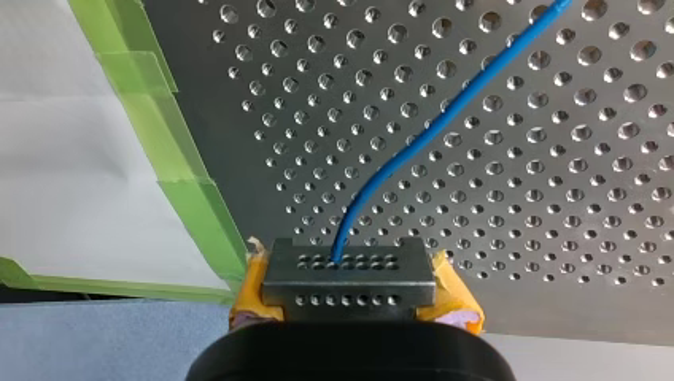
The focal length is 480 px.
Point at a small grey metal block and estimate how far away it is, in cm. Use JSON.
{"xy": [372, 288], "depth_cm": 10.4}
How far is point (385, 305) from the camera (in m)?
0.106
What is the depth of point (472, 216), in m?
0.293
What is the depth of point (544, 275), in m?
0.313
